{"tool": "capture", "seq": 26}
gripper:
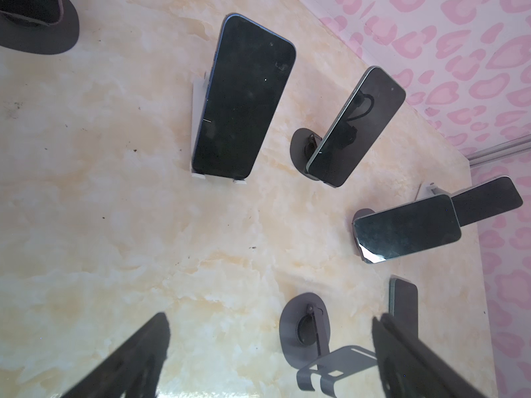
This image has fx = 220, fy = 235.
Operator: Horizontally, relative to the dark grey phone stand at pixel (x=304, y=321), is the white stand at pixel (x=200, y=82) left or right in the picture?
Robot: left
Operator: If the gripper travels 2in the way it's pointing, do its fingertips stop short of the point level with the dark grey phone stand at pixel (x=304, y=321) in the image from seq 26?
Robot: Yep
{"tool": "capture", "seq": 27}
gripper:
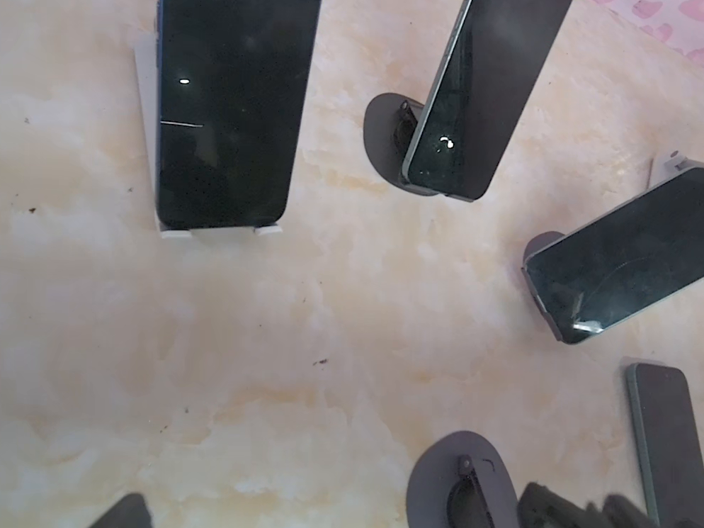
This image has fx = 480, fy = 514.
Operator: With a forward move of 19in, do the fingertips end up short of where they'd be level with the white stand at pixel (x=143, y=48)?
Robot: Nope
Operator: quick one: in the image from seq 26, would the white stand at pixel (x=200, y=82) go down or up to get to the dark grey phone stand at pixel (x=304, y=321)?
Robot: down
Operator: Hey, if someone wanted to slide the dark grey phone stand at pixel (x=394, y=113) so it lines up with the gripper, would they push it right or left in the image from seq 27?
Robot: left
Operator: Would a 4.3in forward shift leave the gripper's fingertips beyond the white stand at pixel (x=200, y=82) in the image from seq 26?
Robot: Nope
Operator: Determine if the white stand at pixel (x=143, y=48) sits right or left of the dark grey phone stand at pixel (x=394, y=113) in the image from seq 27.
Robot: left
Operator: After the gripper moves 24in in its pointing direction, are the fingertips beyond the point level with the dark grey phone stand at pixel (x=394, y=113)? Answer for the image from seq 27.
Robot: Yep
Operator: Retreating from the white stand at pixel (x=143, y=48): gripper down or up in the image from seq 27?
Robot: down
